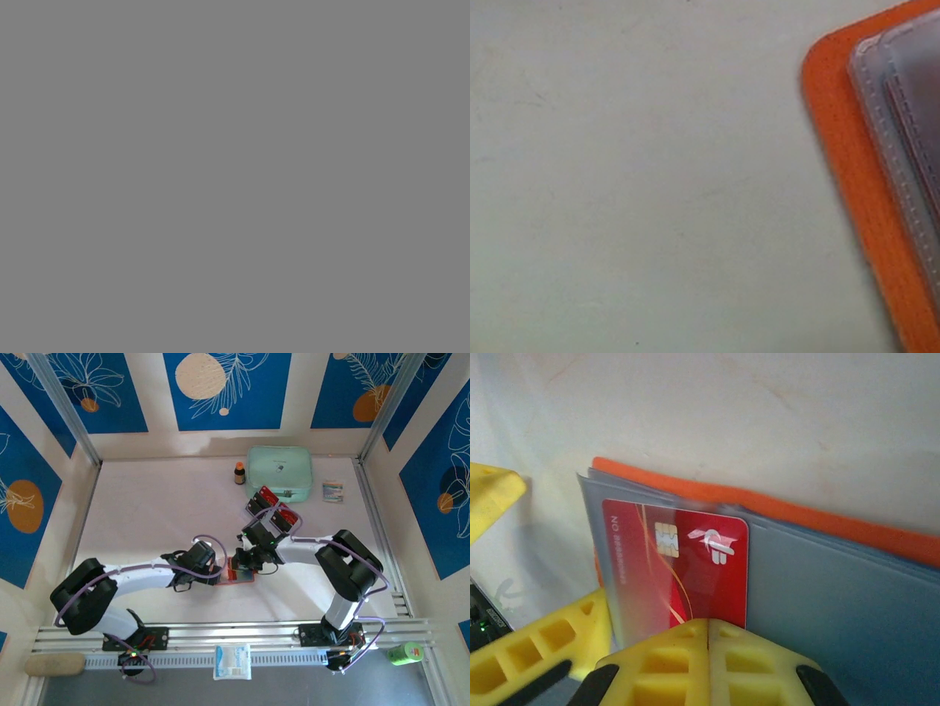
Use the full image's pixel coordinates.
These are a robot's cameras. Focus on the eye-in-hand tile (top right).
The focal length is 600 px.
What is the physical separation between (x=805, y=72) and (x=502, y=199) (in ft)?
0.177

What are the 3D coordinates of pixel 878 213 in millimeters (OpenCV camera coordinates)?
(29, 6, 98)

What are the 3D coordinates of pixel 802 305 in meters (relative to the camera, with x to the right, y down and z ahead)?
(0.016, 0.021, 0.100)

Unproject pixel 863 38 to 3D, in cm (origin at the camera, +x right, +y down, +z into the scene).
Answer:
(2.6, -2.3, 9.7)

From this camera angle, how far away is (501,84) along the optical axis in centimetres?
9.8

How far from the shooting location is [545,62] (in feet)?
0.322

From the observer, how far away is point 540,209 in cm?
10.0

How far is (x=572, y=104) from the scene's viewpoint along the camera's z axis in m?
0.099

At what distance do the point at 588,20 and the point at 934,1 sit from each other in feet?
0.190

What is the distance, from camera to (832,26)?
98 mm

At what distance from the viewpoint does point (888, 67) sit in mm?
98

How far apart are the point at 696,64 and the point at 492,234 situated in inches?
1.72

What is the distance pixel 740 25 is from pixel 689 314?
0.159ft

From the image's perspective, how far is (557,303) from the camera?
100 mm

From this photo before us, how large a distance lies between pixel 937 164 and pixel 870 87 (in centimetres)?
1.7

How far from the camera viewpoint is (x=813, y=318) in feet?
0.330

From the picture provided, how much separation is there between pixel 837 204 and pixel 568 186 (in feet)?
0.146

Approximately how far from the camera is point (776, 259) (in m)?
0.100
